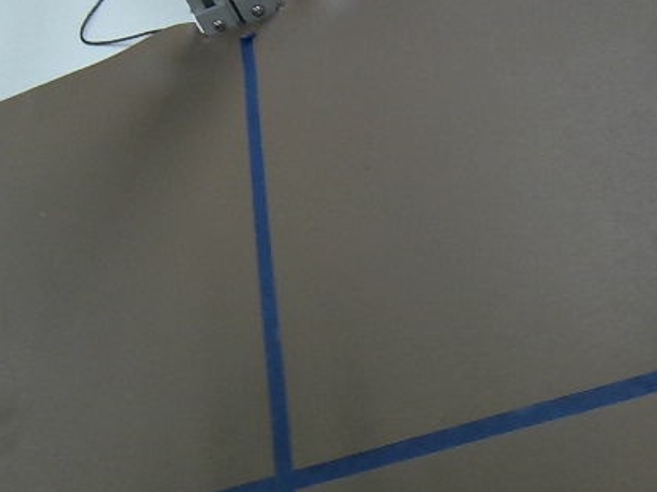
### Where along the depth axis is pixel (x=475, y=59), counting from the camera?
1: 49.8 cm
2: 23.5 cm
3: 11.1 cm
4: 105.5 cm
1

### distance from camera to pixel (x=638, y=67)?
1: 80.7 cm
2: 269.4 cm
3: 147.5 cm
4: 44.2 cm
4

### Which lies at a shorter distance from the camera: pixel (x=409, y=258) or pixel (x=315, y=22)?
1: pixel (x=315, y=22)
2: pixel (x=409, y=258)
2

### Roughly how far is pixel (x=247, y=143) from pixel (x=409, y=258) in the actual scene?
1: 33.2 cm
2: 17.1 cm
2

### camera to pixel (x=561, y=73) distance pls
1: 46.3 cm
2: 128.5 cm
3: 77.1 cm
1

